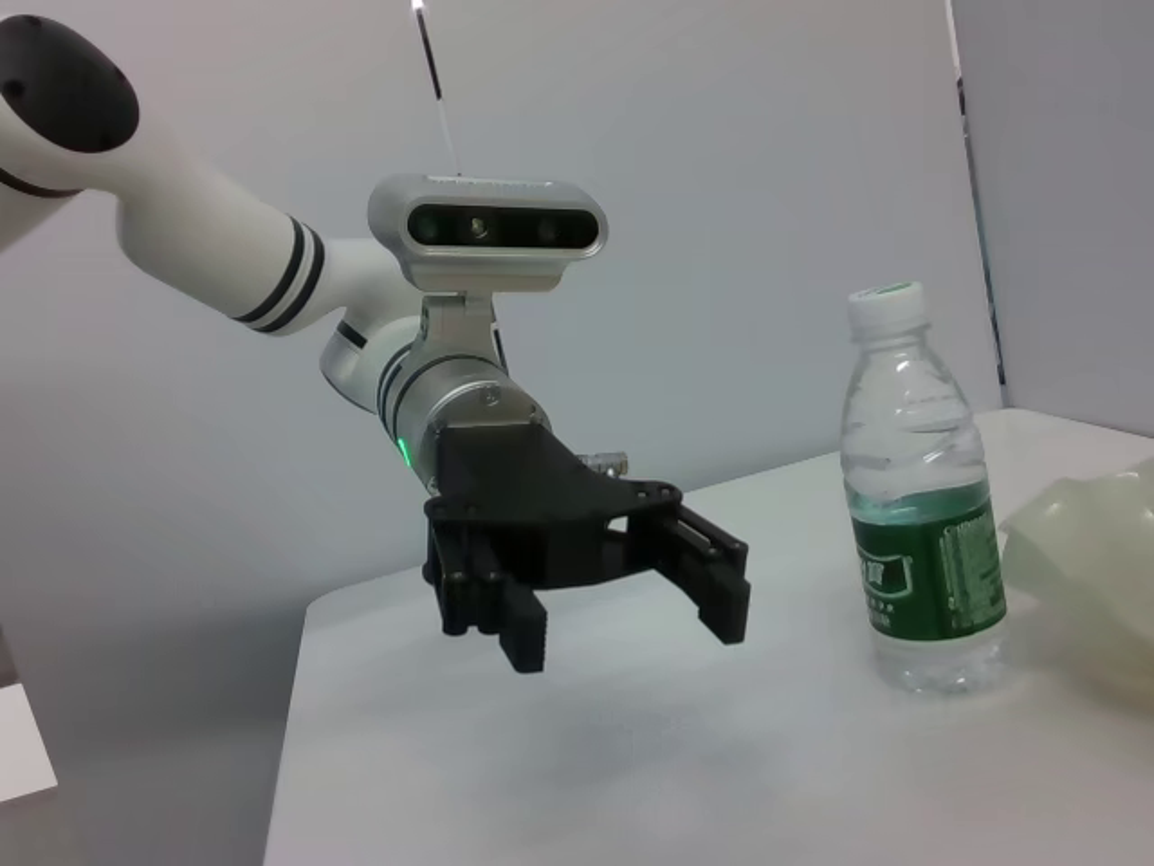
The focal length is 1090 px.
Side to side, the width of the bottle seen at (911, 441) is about 58 mm.
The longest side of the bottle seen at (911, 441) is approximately 178 mm.
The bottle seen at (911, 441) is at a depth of 460 mm.
